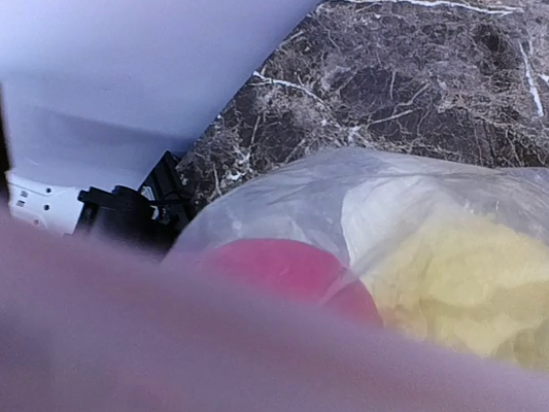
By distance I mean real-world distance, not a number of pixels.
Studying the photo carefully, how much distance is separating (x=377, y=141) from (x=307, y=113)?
0.104 meters

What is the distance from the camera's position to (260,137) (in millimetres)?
431

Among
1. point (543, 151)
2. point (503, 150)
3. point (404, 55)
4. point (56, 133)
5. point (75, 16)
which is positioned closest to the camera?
point (543, 151)

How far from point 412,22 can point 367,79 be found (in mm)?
93

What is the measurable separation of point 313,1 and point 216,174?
30.5 cm

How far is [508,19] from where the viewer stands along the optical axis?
0.267 metres

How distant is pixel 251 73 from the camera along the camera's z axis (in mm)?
520

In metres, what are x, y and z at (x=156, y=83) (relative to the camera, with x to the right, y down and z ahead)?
(-0.176, -0.184, 0.487)

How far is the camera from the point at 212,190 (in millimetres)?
452

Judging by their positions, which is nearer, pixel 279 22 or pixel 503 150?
pixel 503 150

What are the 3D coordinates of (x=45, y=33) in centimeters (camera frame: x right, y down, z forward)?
(-30.9, -24.1, 37.3)

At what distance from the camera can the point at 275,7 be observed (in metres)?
0.470

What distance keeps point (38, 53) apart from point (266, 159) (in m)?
0.358

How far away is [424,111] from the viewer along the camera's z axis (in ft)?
0.979

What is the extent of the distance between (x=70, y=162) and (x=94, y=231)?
0.283 metres

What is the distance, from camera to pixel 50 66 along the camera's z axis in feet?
1.330

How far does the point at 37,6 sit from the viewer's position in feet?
1.131

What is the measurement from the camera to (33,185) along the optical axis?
0.311 meters

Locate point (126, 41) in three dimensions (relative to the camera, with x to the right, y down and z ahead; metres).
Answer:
(-0.205, -0.232, 0.428)

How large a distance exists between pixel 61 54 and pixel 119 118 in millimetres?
141

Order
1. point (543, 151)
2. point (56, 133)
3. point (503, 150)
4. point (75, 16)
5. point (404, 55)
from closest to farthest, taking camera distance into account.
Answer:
point (543, 151) → point (503, 150) → point (404, 55) → point (75, 16) → point (56, 133)

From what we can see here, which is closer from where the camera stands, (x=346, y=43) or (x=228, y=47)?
(x=346, y=43)

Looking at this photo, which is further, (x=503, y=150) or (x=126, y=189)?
(x=126, y=189)
